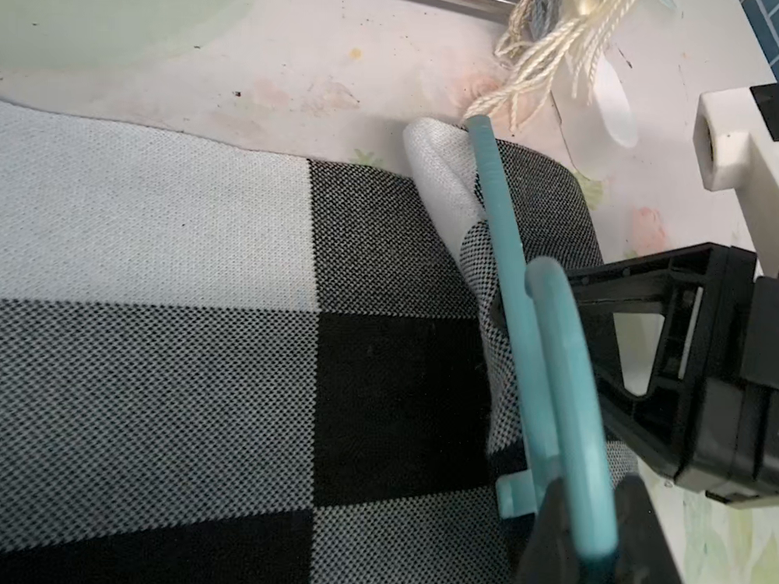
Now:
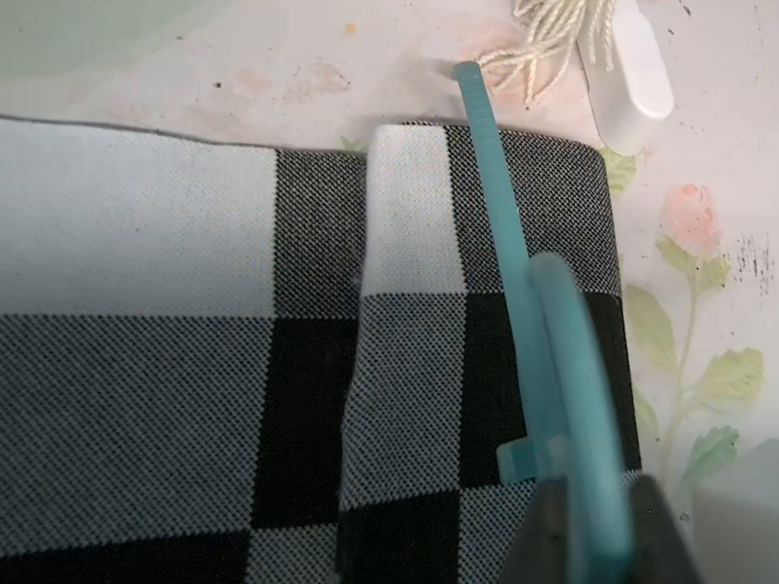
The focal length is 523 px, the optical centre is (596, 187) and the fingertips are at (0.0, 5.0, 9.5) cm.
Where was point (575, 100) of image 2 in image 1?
[550, 131]
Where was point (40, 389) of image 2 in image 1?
[97, 375]
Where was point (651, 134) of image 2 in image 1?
[613, 163]
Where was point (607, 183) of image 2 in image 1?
[585, 202]
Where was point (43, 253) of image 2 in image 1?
[90, 243]
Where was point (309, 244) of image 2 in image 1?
[344, 246]
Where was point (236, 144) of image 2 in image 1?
[266, 151]
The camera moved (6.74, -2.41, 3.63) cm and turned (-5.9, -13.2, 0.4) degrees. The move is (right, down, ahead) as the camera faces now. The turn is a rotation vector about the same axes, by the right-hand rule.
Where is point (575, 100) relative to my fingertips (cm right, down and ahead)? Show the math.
In image 1: (550, 131)
Lens distortion: small
Without the rotation = (550, 131) rotated by (5.9, 13.2, -0.4) degrees = (671, 75)
Parallax in x = 671 - 575 = 96 px
Pixels from centre = 671 - 596 = 75 px
Depth = (focal length * move right - pixels from centre * move ahead) / parallax = (523 * 6.74 - 75 * 3.63) / 96 = (3525.02 - 272.25) / 96 = 3252.77 / 96 = 33.9 cm
Right of the camera: about -1.4 cm
Down from the camera: about -5.3 cm
From the fingertips = (right, down, depth) - fingertips = (-1.4, -5.3, 33.9) - (0.0, 5.0, 9.5) = (-1.4, -10.3, 24.4) cm
Between the fingers? no
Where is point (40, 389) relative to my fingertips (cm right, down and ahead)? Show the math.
In image 1: (97, 375)
Lens distortion: small
Without the rotation = (97, 375) rotated by (5.9, 13.2, -0.4) degrees = (299, 294)
Parallax in x = 299 - 40 = 259 px
Pixels from centre = 299 - 596 = -297 px
Depth = (focal length * move right - pixels from centre * move ahead) / parallax = (523 * 6.74 - (-297) * 3.63) / 259 = (3525.02 - (-1078.11)) / 259 = 4603.13 / 259 = 17.8 cm
Right of the camera: about -19.0 cm
Down from the camera: about 6.4 cm
From the fingertips = (right, down, depth) - fingertips = (-19.0, 6.4, 17.8) - (0.0, 5.0, 9.5) = (-19.0, 1.4, 8.3) cm
Between the fingers? no
